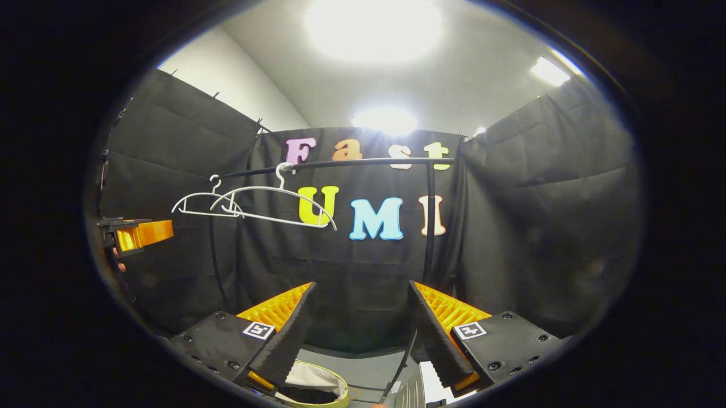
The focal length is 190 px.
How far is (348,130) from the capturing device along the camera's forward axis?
4.488 ft

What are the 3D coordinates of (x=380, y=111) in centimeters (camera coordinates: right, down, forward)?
(26.8, -188.8, 272.9)

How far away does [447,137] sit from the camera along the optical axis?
4.151ft

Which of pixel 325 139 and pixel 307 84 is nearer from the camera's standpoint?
pixel 325 139

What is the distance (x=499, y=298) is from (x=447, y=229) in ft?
1.962

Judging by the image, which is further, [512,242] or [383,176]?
[383,176]

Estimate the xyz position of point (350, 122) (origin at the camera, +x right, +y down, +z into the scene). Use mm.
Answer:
(-265, -1858, 3097)

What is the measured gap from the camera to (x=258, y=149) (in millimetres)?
1345

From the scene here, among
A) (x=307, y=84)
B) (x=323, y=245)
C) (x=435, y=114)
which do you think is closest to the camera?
(x=323, y=245)

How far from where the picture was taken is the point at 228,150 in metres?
1.047

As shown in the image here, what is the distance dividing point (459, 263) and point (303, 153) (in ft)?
4.618

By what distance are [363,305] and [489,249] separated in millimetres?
824

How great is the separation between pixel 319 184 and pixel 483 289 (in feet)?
4.167

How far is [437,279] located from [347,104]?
9.950ft

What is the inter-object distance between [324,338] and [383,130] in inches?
72.30

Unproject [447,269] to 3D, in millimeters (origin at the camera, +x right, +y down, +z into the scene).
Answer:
(517, 432, 992)

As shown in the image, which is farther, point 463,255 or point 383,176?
point 383,176

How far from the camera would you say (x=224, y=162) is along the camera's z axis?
40.43 inches

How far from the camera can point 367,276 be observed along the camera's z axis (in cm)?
104.5

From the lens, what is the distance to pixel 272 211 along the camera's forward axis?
120.9cm

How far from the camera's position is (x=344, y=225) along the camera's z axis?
3.779ft

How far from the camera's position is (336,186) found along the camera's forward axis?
48.68 inches

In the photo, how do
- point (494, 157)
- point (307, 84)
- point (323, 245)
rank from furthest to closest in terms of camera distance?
point (307, 84)
point (323, 245)
point (494, 157)
